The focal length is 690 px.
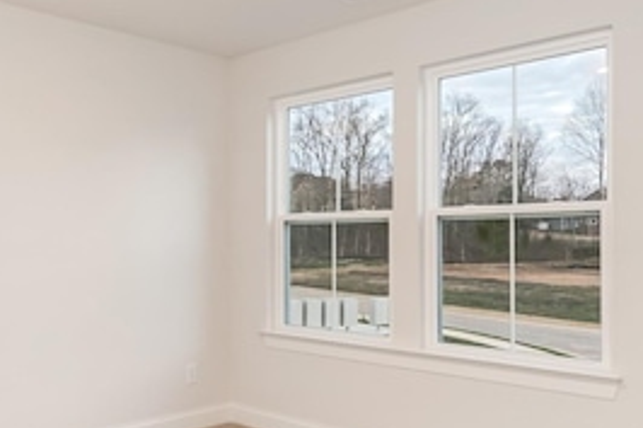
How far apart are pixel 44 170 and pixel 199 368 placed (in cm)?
165

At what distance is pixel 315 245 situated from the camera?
14.2ft

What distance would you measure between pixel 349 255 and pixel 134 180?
1.34m

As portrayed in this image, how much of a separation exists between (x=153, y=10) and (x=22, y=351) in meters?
1.93

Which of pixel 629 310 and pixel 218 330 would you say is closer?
pixel 629 310

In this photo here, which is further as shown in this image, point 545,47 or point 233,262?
point 233,262

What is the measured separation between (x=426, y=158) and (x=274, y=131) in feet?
3.67

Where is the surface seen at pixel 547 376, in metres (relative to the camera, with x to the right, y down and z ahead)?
(0.97, 0.73, 3.31)

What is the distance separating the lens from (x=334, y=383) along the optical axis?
402cm

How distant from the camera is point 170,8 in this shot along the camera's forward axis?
3578mm

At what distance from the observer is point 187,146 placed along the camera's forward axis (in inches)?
170

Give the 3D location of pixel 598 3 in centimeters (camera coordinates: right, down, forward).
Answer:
(112, -88, 325)

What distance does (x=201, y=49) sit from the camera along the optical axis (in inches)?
173

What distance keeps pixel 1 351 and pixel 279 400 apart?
178 cm

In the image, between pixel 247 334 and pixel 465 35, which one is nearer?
pixel 465 35

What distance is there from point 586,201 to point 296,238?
1717mm

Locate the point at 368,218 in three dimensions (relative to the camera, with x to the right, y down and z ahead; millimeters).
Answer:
(233, 34, 4037)

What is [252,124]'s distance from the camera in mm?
4515

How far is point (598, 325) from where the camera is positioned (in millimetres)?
3257

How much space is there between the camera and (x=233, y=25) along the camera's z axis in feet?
12.9

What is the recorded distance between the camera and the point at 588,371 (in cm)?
321
